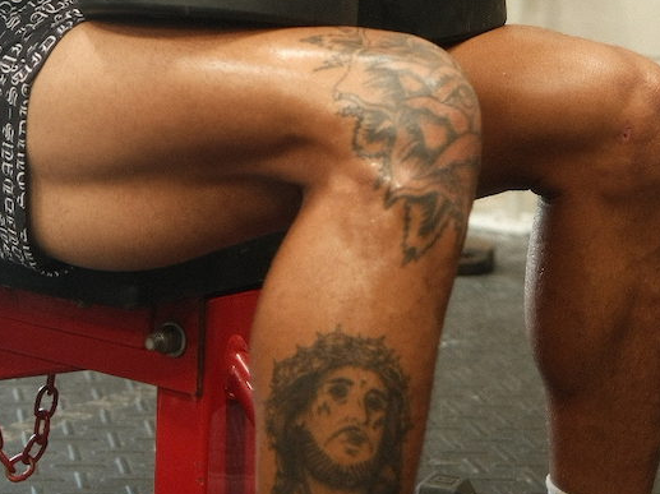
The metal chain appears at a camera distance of 178 cm.
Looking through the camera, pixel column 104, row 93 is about 139 cm away.
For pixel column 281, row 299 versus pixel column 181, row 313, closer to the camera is pixel column 281, row 299.
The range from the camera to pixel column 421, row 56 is 135 cm.
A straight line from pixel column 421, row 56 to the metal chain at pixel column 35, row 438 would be 63 cm long.
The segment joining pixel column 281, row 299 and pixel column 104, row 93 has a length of 20 cm.
